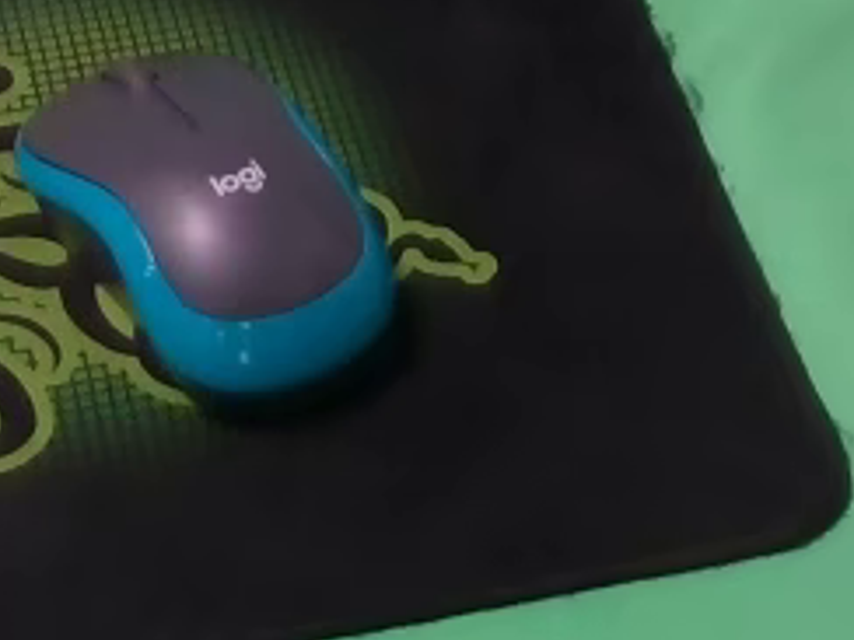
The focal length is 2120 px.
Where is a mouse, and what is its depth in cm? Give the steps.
Position in the image: (243, 236)
Endpoints: (126, 290), (324, 140)
Apparent size = √((324 - 126)² + (290 - 140)²) = 248 px
Real size ≈ 5.1 cm
Distance = focal length × real size / apparent size = 2120 × 5.1 / 248 = 43.6 cm
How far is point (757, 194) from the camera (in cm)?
47.1
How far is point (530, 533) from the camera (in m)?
0.421
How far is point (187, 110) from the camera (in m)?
0.434
